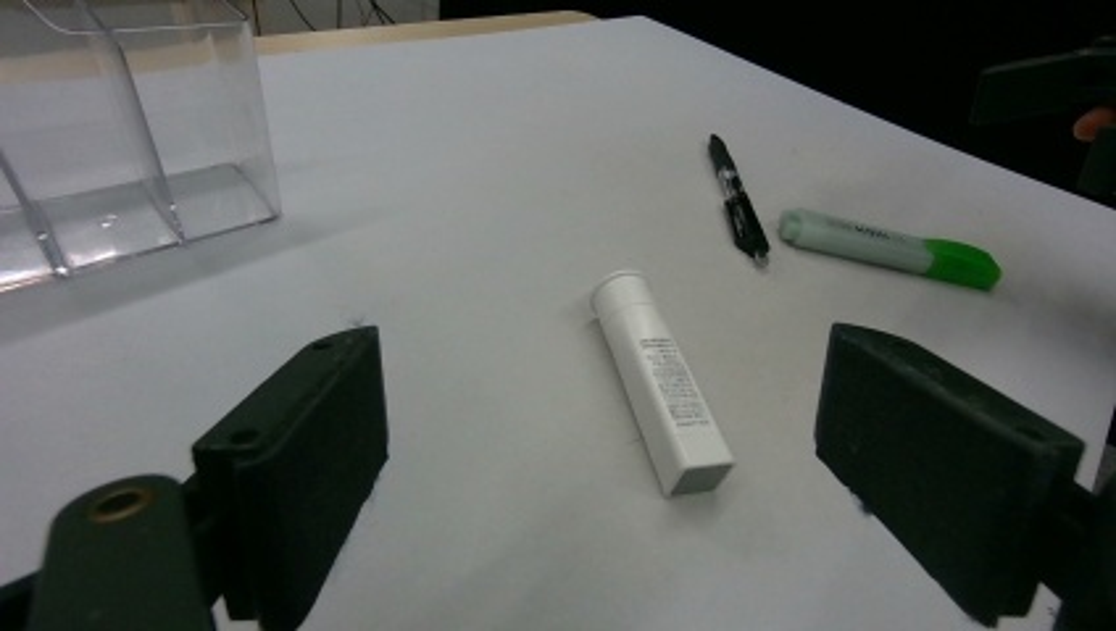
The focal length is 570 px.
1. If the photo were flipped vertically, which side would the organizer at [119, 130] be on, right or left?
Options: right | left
left
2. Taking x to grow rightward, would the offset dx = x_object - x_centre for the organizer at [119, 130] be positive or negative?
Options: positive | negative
negative
